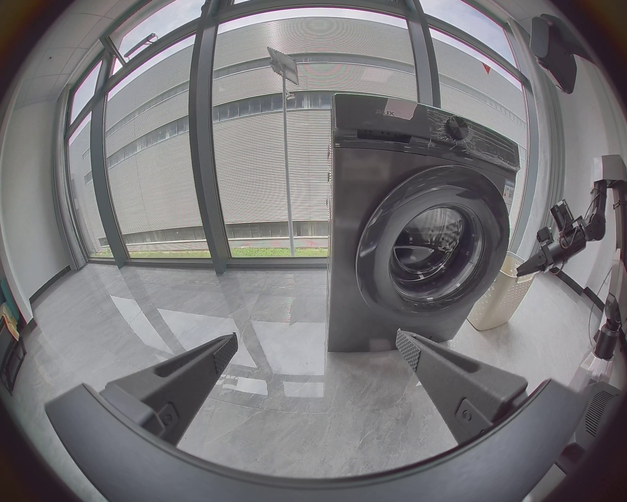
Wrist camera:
[request] depth from camera for the spot at 173,315
(Unit: cm) Format: JSON
[reply] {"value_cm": 77.7}
[request] depth from camera for the spot at 267,128
(Unit: cm) Format: JSON
[reply] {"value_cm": 91.6}
[request] depth from camera for the spot at 266,347
(Unit: cm) Format: JSON
[reply] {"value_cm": 65.7}
[request] depth from camera for the spot at 174,232
(Unit: cm) Format: JSON
[reply] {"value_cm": 122.2}
